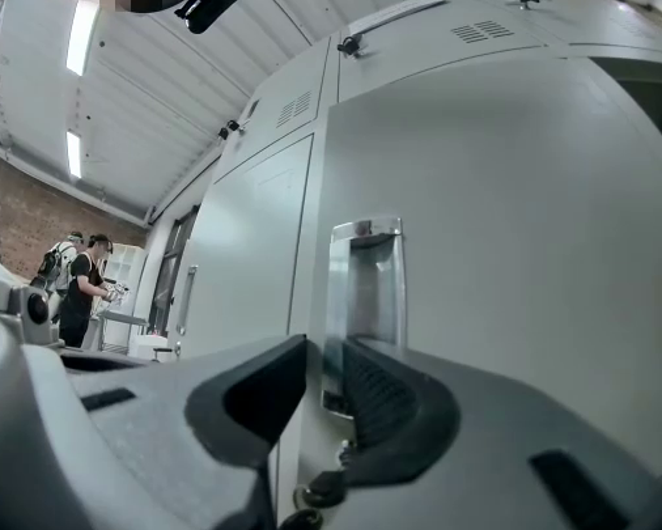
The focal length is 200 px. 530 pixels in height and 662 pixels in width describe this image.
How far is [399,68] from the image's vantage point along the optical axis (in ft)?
0.511

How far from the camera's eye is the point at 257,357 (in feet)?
0.288

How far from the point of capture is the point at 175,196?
8.013ft

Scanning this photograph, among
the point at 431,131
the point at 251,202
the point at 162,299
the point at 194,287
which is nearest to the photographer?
the point at 431,131

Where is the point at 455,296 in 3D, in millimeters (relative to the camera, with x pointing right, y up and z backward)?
(76, -20, -109)

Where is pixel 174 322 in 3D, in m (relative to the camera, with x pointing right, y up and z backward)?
(-0.254, -0.100, -0.272)

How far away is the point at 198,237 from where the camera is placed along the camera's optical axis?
0.993 ft

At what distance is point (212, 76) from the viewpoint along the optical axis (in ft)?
3.447

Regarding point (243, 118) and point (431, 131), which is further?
point (243, 118)

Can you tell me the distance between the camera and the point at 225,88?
46.50 inches

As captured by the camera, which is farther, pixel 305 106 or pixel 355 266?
pixel 305 106

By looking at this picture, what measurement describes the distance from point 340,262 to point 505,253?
106 mm

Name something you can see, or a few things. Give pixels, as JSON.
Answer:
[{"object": "open door", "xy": [534, 237]}]

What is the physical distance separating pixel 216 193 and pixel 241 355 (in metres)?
0.330

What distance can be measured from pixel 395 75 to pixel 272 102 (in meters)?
0.283

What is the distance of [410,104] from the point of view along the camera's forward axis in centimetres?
13.7

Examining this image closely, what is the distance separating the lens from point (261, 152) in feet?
0.858

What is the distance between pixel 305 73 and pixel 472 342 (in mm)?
484
